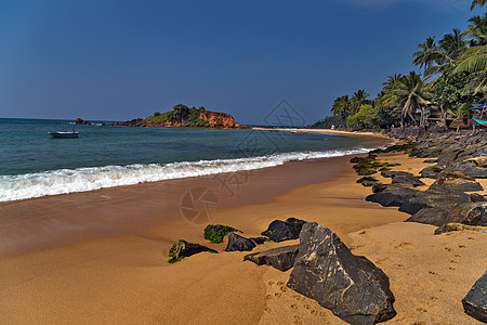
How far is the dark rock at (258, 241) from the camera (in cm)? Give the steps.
Edge pixels: (249, 239), (268, 239)
Physical size ~ 36.6 cm
Size in the image = 268 - 249 = 19 px
Focal length ~ 240 px
Distance = focal length * physical size / size in the image = 240 * 36.6 / 19 = 462.3 cm
